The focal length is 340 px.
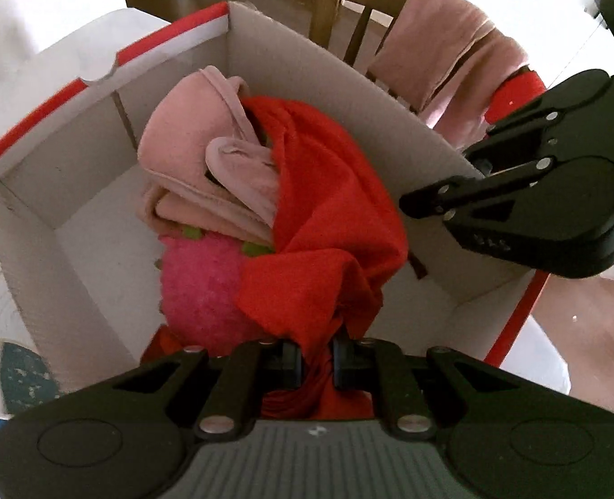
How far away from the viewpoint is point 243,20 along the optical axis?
190mm

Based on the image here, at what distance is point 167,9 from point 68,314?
6.687ft

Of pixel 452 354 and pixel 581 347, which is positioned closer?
pixel 452 354

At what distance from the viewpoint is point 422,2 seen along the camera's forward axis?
0.393 metres

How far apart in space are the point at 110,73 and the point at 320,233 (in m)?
0.163

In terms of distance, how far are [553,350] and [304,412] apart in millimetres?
270

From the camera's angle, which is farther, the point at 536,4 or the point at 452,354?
the point at 536,4

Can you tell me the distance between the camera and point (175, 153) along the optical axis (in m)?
0.135

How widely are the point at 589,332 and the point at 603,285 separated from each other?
0.996 ft

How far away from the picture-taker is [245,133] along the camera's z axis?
0.156 meters

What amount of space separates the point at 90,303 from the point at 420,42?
0.546m

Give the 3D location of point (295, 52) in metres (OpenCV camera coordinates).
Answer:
(-0.008, -0.127, 0.190)

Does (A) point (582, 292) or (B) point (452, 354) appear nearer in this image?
(B) point (452, 354)

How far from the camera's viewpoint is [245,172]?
0.443 ft

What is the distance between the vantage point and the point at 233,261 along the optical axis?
147 mm

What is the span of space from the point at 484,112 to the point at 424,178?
14.39 inches

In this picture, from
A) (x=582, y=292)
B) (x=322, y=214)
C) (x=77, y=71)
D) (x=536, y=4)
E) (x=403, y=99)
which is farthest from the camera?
(x=582, y=292)

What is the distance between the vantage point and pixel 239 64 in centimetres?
22.5

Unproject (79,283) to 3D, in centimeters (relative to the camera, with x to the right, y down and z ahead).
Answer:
(-16.2, 2.5, 19.8)

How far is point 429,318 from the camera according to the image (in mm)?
235

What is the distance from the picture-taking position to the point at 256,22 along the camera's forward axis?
0.187 metres

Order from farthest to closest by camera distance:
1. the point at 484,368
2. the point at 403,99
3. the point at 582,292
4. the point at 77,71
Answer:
the point at 582,292
the point at 403,99
the point at 77,71
the point at 484,368

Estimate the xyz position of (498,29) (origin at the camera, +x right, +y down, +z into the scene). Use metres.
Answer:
(0.290, -0.335, 0.368)
